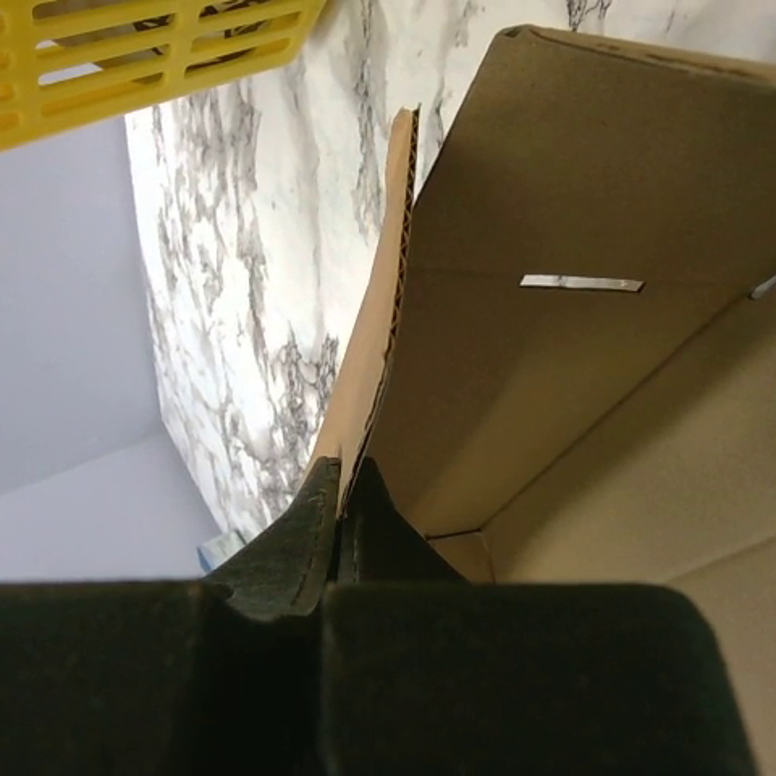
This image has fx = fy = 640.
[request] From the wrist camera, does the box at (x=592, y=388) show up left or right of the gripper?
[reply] Looks like right.
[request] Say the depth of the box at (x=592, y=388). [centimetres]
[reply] 18.1cm from the camera.
